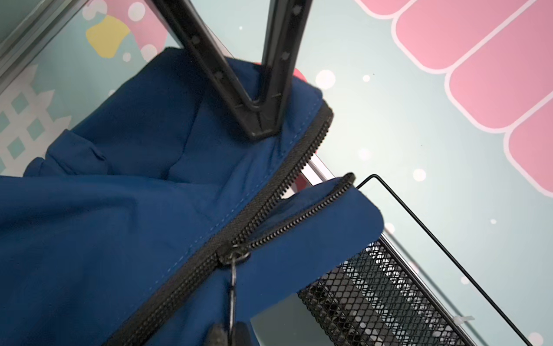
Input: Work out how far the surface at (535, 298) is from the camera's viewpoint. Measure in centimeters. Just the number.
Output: 43.3
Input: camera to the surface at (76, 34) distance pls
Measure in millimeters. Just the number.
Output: 479
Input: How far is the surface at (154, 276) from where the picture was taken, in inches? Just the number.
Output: 4.0
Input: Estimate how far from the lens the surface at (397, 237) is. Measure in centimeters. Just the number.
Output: 44.6
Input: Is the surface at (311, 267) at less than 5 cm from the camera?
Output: nope
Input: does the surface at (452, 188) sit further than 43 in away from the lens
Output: nope
